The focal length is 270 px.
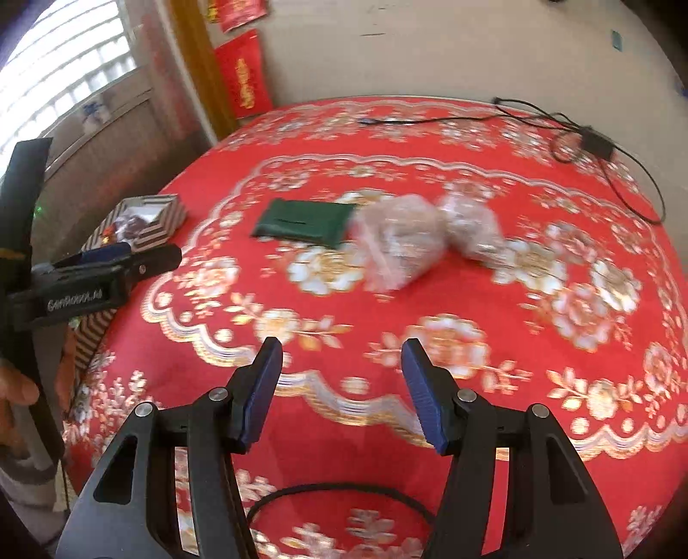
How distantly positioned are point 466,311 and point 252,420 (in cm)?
14.2

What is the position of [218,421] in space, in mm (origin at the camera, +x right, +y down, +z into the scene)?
(-36, 42, 65)

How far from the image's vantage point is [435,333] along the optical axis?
0.154 metres

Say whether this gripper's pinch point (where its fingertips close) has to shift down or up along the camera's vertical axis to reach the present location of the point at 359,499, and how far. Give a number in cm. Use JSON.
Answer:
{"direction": "down", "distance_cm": 7.8}

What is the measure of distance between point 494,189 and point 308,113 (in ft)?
1.406

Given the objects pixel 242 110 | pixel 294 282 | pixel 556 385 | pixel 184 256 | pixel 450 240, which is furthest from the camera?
pixel 242 110

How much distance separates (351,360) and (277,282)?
0.088m

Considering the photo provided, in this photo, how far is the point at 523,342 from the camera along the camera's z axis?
5.34 inches

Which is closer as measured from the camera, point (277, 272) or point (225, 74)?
point (277, 272)

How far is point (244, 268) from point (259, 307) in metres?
0.048

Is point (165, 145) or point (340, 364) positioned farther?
point (165, 145)

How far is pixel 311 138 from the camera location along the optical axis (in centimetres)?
37.6

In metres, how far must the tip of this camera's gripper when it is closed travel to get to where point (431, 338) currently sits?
0.059

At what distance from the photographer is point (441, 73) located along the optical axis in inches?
15.82

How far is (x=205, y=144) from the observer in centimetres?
66.3

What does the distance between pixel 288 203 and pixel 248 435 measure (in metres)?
0.224

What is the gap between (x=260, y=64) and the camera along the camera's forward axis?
485mm

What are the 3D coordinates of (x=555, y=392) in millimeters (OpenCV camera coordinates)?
(130, 67, 110)

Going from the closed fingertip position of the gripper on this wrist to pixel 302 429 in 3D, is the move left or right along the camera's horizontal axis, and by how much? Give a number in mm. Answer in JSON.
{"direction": "left", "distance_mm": 23}

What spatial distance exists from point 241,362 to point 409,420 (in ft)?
0.375

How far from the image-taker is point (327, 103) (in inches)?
19.86

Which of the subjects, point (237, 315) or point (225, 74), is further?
point (225, 74)

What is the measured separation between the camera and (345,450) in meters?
0.122

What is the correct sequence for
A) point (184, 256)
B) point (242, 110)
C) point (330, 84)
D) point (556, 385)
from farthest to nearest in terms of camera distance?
point (242, 110) → point (330, 84) → point (184, 256) → point (556, 385)

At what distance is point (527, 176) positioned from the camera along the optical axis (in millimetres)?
232

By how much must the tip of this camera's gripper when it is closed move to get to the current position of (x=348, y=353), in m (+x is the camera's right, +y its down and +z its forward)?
(0.004, 0.008, 0.029)

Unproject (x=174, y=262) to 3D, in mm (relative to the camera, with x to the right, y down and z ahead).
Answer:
(-113, -13, 155)
